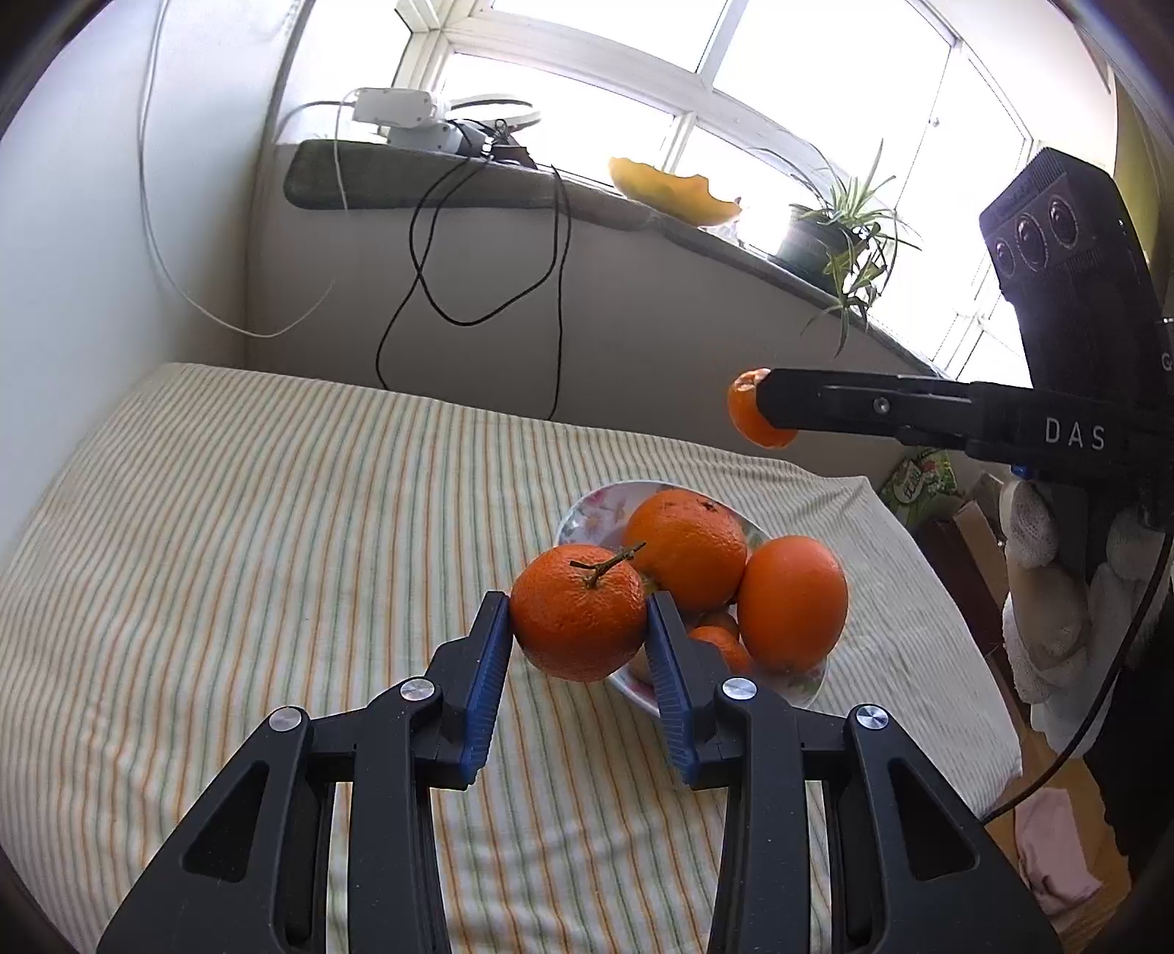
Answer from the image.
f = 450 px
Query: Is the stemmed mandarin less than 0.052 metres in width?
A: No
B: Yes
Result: B
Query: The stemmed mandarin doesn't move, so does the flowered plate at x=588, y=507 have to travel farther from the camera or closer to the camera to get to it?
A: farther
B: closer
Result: B
